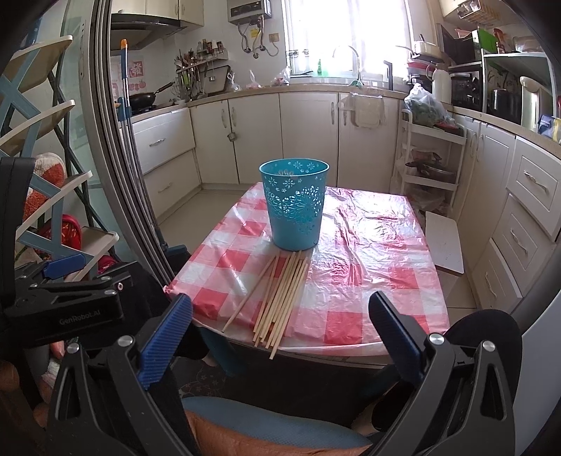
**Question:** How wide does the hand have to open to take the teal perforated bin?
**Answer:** approx. 9.7 centimetres

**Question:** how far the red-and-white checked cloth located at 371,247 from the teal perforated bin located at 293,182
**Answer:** approx. 20.5 centimetres

